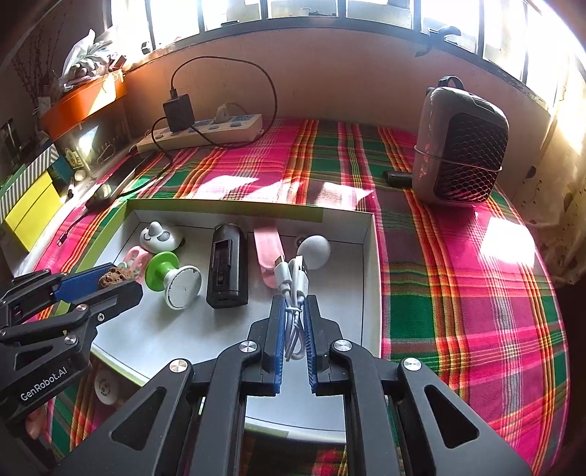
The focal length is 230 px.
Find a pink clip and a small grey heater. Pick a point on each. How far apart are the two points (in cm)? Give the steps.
Pink clip: pixel (269, 249), depth ≈ 15.1 cm
Small grey heater: pixel (462, 147), depth ≈ 15.1 cm
Difference across the image ≈ 19.8 cm
Depth difference = 15.1 − 15.1 = 0.0 cm
Straight-line distance = √(difference across the image² + depth difference²) = √(19.8² + 0.0²) = 19.8 cm
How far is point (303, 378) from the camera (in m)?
0.12
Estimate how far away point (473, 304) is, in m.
0.14
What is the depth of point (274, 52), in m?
0.30
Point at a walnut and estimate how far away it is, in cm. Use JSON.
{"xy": [114, 277], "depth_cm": 11.5}
